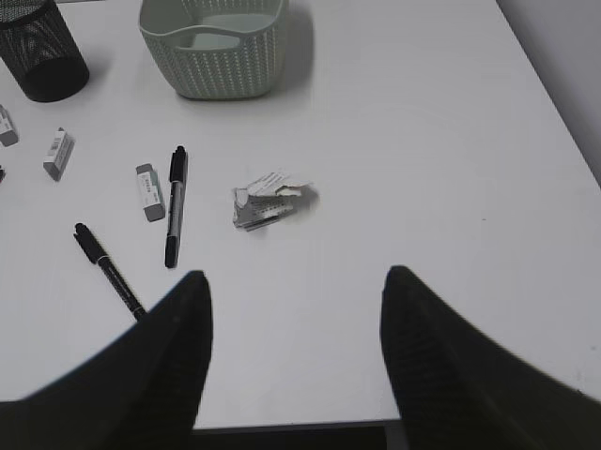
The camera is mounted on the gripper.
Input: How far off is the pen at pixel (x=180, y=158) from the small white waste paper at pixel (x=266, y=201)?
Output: Roughly 10.7 cm in a straight line.
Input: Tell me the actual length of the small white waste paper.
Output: close to 7.1 cm
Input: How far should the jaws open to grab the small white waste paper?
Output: Best guess: 4.0 cm.
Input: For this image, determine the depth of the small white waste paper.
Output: The camera is 41.2 cm from the small white waste paper.
